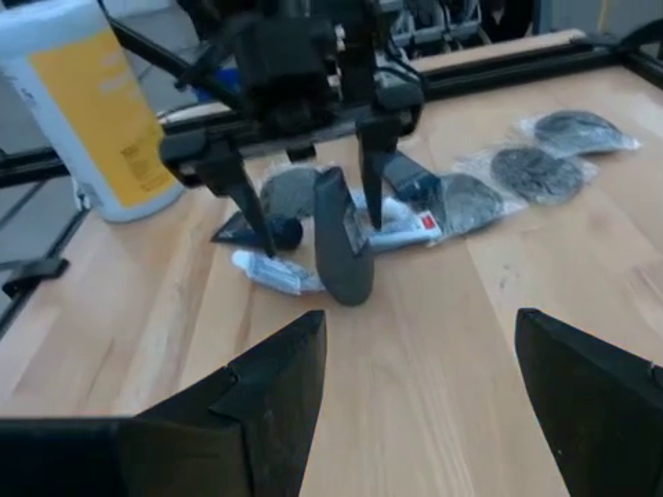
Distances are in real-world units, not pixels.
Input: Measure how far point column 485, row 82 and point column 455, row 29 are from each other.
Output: Estimated: 169.2 centimeters.
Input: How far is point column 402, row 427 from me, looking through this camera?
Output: Maybe 26.7 centimeters.
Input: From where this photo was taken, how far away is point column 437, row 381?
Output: 28.4 centimeters, roughly.
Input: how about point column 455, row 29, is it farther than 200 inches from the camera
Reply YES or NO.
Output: NO.
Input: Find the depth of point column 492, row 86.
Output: Roughly 60.3 centimeters.
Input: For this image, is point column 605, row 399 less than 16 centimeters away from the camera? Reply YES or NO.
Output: YES.
